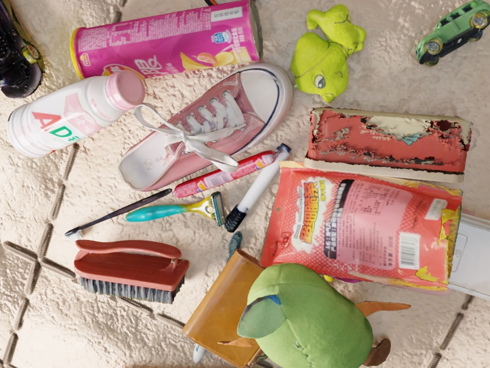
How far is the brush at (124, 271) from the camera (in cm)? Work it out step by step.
Edges: (74, 259), (184, 276)
True size across the view: about 14.2 cm
Size in the image = sqrt((184 - 74)^2 + (276 - 259)^2) = 111 px
Focal length: about 520 px
Depth = focal length * true size / size in the image = 520 * 14.2 / 111 = 66.5 cm
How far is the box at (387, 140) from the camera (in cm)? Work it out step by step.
Edges: (309, 134), (468, 150)
True size across the view: about 17.5 cm
Size in the image = sqrt((468 - 309)^2 + (150 - 134)^2) = 160 px
Depth = focal length * true size / size in the image = 520 * 17.5 / 160 = 56.9 cm
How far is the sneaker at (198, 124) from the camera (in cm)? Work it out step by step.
Edges: (118, 164), (291, 99)
True size across the view: about 21.5 cm
Size in the image = sqrt((291 - 118)^2 + (164 - 99)^2) = 185 px
Depth = focal length * true size / size in the image = 520 * 21.5 / 185 = 60.4 cm
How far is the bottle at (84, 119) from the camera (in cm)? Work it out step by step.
Edges: (8, 140), (143, 82)
True size across the view: about 16.9 cm
Size in the image = sqrt((143 - 8)^2 + (140 - 82)^2) = 147 px
Depth = focal length * true size / size in the image = 520 * 16.9 / 147 = 59.8 cm
